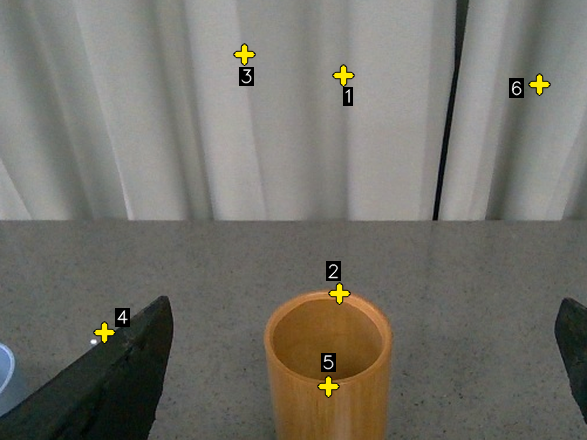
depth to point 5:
28.4 centimeters
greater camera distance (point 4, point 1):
Point 1
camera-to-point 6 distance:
57.0 centimeters
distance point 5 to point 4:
30.7 centimeters
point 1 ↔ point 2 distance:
33.4 centimeters
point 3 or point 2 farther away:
Point 3
